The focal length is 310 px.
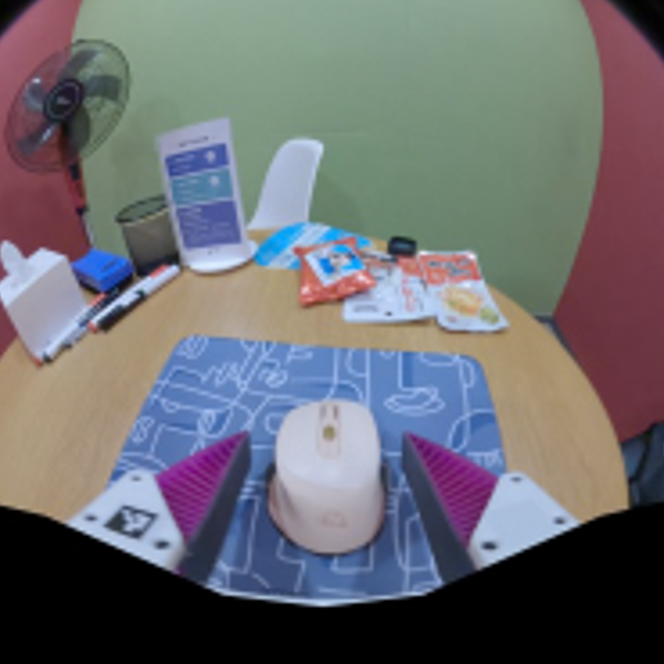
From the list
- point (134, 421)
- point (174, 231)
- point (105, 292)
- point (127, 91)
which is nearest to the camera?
point (134, 421)

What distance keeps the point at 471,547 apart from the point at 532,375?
10.24 inches

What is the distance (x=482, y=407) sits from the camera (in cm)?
24.0

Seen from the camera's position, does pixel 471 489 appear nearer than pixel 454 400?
Yes

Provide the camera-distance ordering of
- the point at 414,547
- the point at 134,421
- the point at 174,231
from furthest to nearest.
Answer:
1. the point at 174,231
2. the point at 134,421
3. the point at 414,547

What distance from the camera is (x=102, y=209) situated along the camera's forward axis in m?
1.09

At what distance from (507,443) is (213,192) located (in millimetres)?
413

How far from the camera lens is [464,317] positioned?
32.3cm

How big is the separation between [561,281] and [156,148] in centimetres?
194.1

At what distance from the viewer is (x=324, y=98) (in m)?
0.84

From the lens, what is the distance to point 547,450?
204 millimetres

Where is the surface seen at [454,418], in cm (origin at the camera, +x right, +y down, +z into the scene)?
(9.9, 7.0, 23.4)

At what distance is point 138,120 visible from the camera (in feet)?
2.73

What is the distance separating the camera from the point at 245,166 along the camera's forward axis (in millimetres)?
1016

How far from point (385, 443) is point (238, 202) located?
32.2 centimetres

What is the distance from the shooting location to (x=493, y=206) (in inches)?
41.72

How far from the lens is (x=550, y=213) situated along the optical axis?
3.386ft

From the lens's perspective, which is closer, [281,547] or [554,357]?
[281,547]

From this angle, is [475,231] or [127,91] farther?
[475,231]

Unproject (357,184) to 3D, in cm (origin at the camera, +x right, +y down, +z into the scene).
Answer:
(9.5, -53.6, 105.8)

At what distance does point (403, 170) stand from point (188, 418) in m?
1.08

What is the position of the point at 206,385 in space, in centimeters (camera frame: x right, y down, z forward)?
(-11.0, 4.8, 25.7)

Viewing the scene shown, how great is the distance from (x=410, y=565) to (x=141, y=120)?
143.0 centimetres
